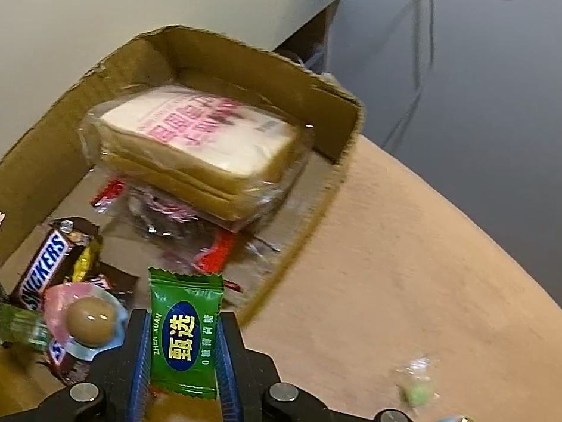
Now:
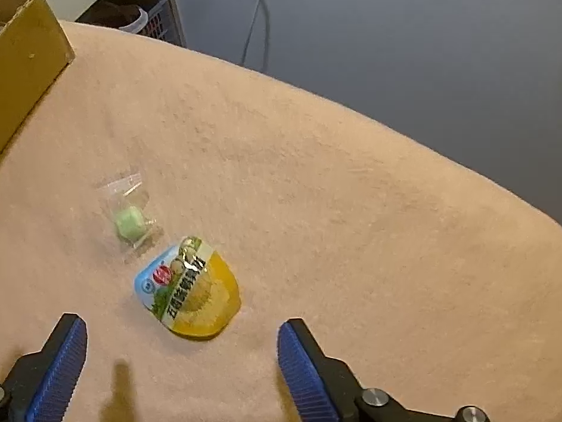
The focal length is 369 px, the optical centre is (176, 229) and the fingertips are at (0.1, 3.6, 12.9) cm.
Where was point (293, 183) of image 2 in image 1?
[520, 370]
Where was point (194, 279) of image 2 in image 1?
out of view
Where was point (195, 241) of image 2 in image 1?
[469, 421]
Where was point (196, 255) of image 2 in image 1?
out of view
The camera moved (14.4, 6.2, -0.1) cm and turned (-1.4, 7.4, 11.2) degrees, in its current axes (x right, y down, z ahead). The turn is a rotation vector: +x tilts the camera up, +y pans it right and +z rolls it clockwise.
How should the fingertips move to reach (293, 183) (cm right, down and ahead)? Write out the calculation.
In image 1: (520, 370)
Lens distortion: too large to triangulate
Depth: about 16.7 cm
Right of the camera: about 5.5 cm
Down from the camera: about -2.2 cm
From the fingertips = (right, down, depth) - fingertips = (5.5, -2.2, 16.7) - (0.1, 3.6, 12.9) = (5.4, -5.8, 3.8) cm
Would closing now pinch that exact spot? no
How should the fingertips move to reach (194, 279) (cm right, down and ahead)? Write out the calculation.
In image 1: out of view, so can't triangulate
Depth: about 14.3 cm
Right of the camera = (x - centre x) * depth / focal length = (194 - 176) * 14.3 / 369 = 0.7 cm
Down from the camera = (y - centre y) * depth / focal length = (279 - 229) * 14.3 / 369 = 1.9 cm
From the fingertips = (right, down, depth) - fingertips = (0.7, 1.9, 14.3) - (0.1, 3.6, 12.9) = (0.6, -1.7, 1.4) cm
Would closing now pinch that exact spot? no
